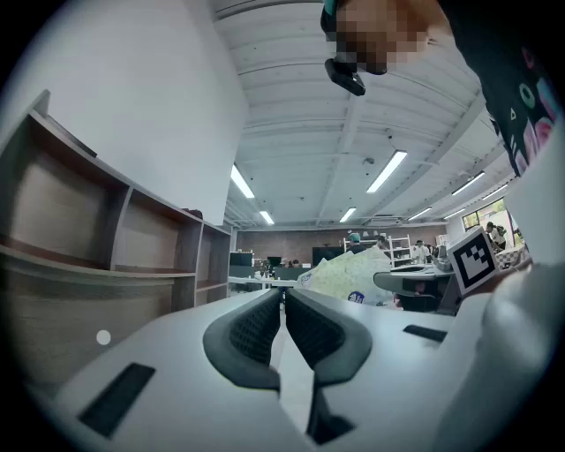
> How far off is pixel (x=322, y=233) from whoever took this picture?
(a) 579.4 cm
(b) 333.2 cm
(a) 579.4 cm
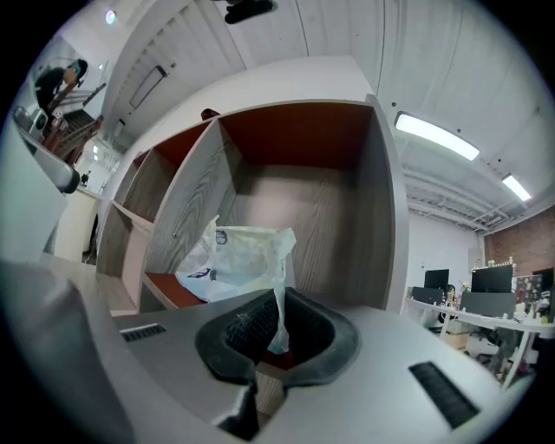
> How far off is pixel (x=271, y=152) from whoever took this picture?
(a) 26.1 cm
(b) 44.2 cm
(a) 26.1 cm
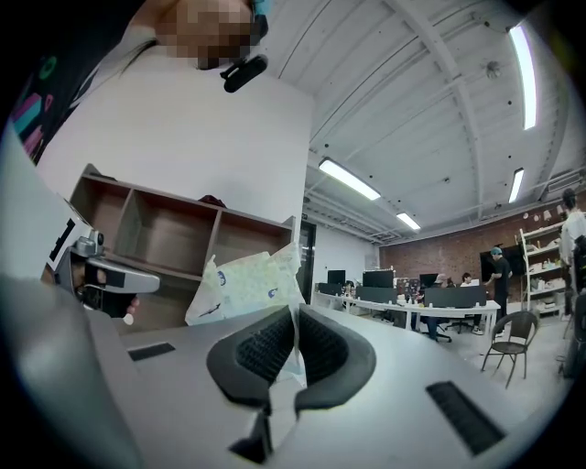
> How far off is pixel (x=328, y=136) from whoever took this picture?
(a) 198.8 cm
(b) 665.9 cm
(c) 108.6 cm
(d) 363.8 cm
(a) 198.8 cm
